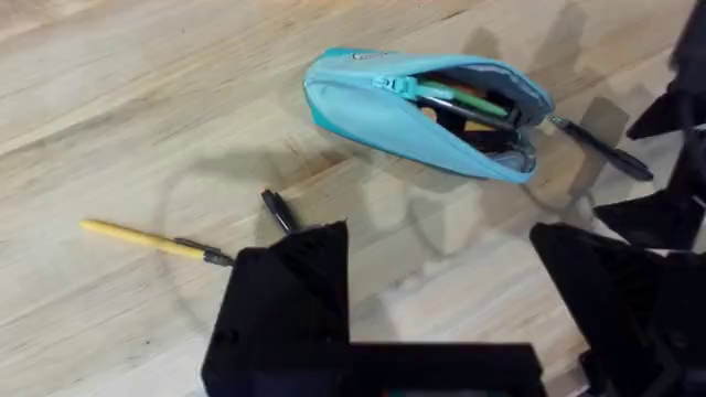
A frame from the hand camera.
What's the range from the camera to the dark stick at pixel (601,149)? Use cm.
45.8 centimeters
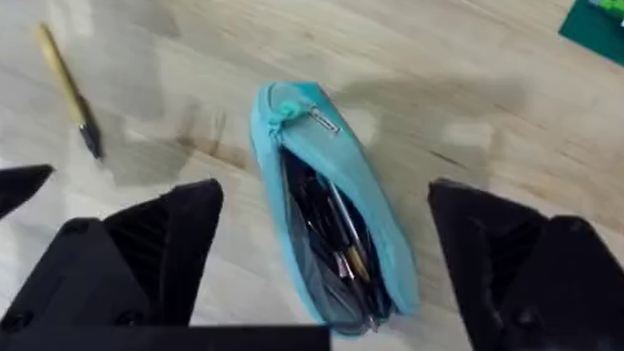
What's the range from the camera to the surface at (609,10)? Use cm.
39.0 centimeters
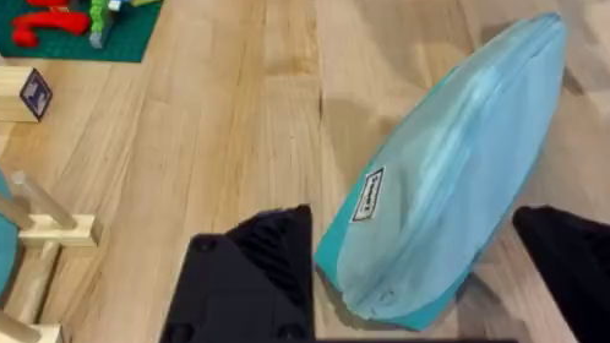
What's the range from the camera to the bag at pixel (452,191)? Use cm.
19.8 centimeters
